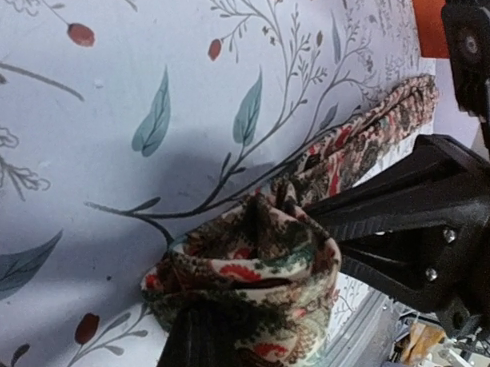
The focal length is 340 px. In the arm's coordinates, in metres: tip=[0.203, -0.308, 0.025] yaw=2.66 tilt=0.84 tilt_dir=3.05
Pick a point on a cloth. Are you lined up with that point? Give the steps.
Cloth: pixel (276, 317)
Where the gripper would land if lowered straight down: (200, 322)
Gap right in the picture ≈ 0.005 m
Gap up in the picture ≈ 0.010 m
Picture right, in the arm's axes = (cos(yaw), sin(yaw)) = (cos(2.66), sin(2.66)) = (-0.886, 0.463)
Picture up, in the arm's axes = (-sin(yaw), cos(yaw)) = (-0.463, -0.886)
Move = gap right × picture right + gap up × picture up = 0.005 × (-0.886, 0.463) + 0.010 × (-0.463, -0.886) = (-0.009, -0.007) m
Target = tip + move = (0.203, -0.308) + (-0.009, -0.007) = (0.194, -0.315) m
Length of the move = √((-0.009)² + (-0.007)²) = 0.011 m
Lined up (within 0.02 m)? 0.011 < 0.02, so yes
